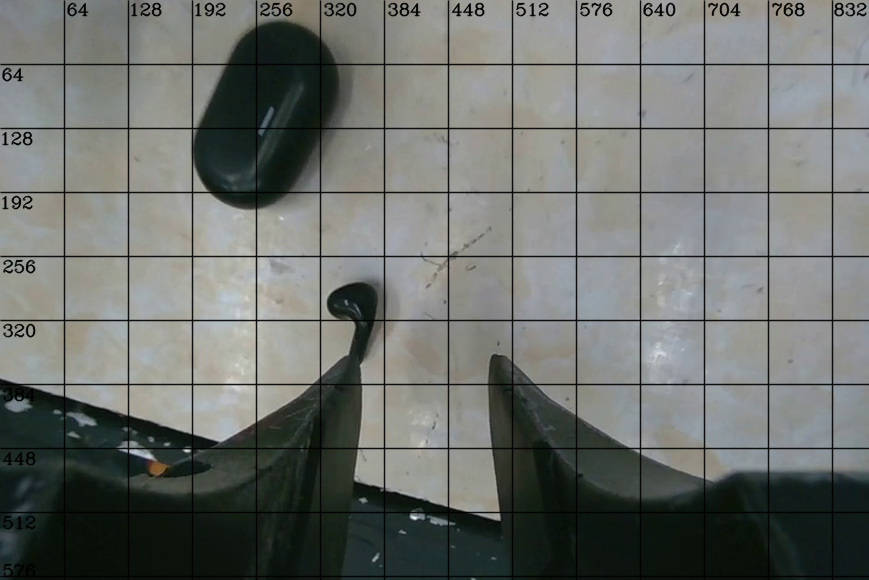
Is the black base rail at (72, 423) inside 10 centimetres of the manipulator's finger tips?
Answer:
no
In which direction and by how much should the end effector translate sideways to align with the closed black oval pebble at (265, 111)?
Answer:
left 5.4 centimetres
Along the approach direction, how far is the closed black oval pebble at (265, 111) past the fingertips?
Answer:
roughly 7.8 centimetres
